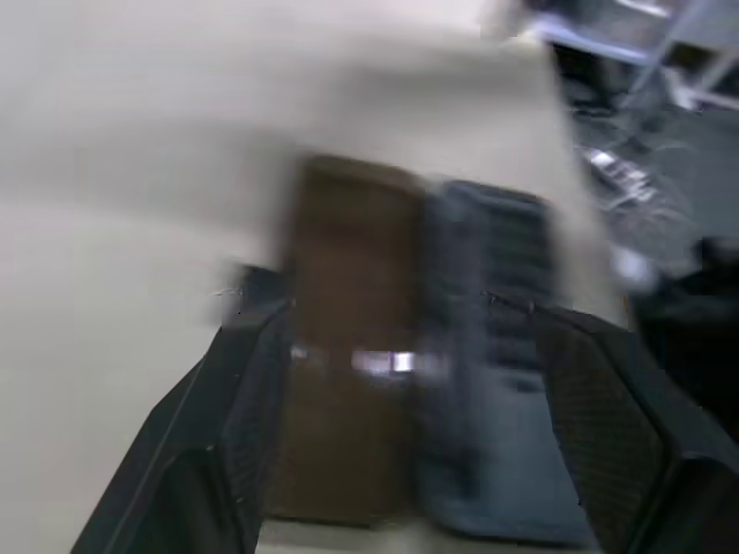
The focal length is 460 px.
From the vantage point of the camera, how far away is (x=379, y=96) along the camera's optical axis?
1.062 ft

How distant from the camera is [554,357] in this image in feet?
0.300

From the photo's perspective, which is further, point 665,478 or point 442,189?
point 442,189

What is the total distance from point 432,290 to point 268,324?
170 mm

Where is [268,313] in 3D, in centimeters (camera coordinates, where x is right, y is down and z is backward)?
(-1.9, 0.6, -8.4)

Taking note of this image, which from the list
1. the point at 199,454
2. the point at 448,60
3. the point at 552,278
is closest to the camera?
the point at 199,454

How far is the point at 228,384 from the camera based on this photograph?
2.62 inches

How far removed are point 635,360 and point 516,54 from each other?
392 millimetres

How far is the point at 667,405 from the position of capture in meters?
0.064

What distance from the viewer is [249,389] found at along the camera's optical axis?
0.229ft

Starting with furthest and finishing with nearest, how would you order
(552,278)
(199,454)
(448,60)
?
1. (448,60)
2. (552,278)
3. (199,454)

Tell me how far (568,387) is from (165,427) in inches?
2.72

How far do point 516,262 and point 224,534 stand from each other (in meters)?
0.221

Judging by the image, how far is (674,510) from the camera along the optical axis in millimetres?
60

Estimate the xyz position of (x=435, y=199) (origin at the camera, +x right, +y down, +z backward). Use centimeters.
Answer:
(4.0, -4.9, -27.8)

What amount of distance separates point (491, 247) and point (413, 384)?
9.2cm

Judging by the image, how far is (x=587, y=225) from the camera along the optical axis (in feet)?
0.986

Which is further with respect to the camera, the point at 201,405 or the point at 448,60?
the point at 448,60

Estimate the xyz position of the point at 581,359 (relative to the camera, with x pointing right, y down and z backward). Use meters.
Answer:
(0.037, 0.014, -0.080)

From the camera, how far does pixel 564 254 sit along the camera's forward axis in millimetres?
283

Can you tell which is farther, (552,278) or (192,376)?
(552,278)

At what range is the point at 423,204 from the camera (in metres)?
0.275
